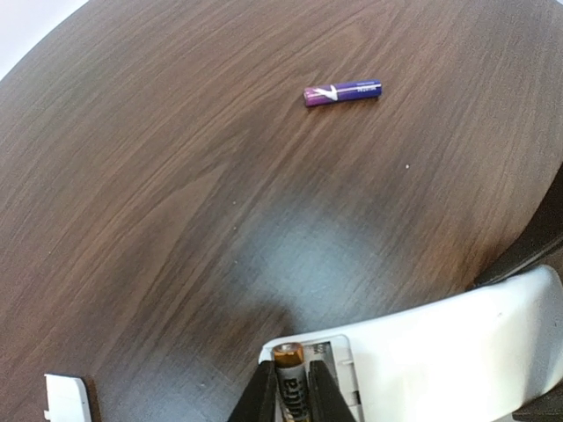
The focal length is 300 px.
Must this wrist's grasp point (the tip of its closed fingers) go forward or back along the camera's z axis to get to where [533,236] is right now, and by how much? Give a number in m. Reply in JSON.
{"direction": "back", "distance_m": 0.021}

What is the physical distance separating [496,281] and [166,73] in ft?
0.75

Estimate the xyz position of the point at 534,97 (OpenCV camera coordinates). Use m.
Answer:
(0.174, -0.087, 0.147)

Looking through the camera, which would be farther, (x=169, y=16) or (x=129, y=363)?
(x=169, y=16)

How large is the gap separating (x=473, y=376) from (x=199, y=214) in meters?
0.14

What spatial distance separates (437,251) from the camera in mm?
119

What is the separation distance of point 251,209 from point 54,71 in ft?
0.96

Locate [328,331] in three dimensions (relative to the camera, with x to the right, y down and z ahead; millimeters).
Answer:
(14, 40, 100)

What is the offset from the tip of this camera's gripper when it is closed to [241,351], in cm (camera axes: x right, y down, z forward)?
(-2.1, 0.1, 1.9)

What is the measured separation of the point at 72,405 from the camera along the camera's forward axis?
0.331ft

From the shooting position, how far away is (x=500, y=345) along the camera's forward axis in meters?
0.08

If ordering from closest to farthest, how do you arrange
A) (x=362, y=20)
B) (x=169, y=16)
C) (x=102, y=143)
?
(x=102, y=143), (x=362, y=20), (x=169, y=16)

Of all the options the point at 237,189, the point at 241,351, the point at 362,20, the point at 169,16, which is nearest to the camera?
the point at 241,351

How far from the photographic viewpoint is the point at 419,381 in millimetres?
85

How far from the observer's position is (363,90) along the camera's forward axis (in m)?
0.15

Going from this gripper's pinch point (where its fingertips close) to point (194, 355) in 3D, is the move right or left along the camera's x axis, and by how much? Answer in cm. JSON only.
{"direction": "left", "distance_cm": 4.1}

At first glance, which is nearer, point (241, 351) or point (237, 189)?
point (241, 351)

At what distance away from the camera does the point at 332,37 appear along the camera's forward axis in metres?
0.18

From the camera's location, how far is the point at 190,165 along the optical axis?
148mm

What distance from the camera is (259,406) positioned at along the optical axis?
0.211ft

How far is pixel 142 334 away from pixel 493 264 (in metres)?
0.15

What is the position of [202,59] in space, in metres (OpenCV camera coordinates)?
(-0.061, -0.114, 0.183)

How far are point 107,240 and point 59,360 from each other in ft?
0.24

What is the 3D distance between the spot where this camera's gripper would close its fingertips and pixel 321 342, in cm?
1.5

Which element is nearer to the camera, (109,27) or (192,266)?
(192,266)

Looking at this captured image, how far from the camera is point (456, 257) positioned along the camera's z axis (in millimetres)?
117

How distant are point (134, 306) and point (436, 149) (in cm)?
16.9
